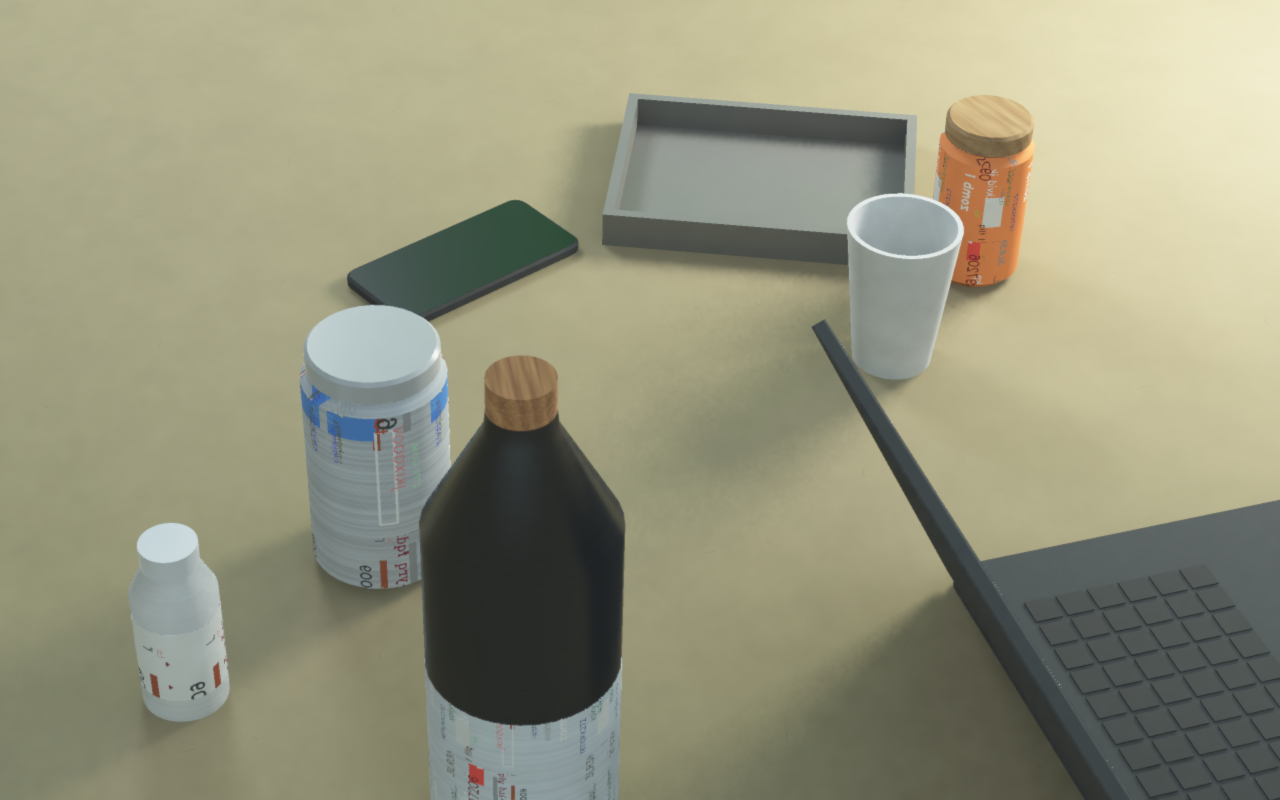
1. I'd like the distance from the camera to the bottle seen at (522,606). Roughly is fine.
It's roughly 3 feet from the lens.
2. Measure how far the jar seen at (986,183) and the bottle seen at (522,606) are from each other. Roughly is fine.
Around 2 feet, point to point.
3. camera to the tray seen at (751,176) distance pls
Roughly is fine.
Close to 5 feet.
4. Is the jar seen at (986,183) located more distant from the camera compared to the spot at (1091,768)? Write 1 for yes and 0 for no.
1
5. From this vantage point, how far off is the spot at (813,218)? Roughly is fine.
Close to 5 feet.
